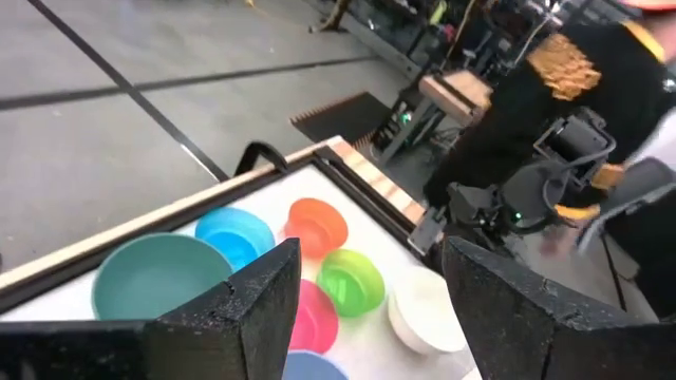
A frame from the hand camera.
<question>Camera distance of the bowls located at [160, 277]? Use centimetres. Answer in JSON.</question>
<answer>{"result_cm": 42.9}</answer>
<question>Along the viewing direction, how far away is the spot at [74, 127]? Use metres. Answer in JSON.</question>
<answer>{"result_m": 1.500}</answer>
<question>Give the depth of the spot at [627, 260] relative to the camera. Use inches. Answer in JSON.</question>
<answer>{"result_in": 149.3}</answer>
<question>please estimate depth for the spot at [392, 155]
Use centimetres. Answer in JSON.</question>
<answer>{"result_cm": 257.7}</answer>
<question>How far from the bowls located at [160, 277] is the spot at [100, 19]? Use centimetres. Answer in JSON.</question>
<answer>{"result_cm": 276.5}</answer>
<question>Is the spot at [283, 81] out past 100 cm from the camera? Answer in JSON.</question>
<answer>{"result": true}</answer>
